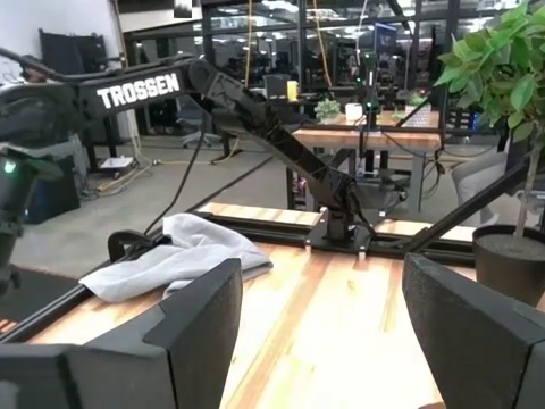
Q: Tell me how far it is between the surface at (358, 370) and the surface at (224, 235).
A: About 40.0 centimetres.
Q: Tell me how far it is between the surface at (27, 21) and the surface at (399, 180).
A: About 428.7 centimetres.
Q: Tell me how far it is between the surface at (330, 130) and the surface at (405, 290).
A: About 210.8 centimetres.
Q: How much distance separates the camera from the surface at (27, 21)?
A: It's 410.5 centimetres away.
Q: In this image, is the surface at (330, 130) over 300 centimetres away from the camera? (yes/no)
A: No
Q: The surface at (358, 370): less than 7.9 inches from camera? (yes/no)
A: No
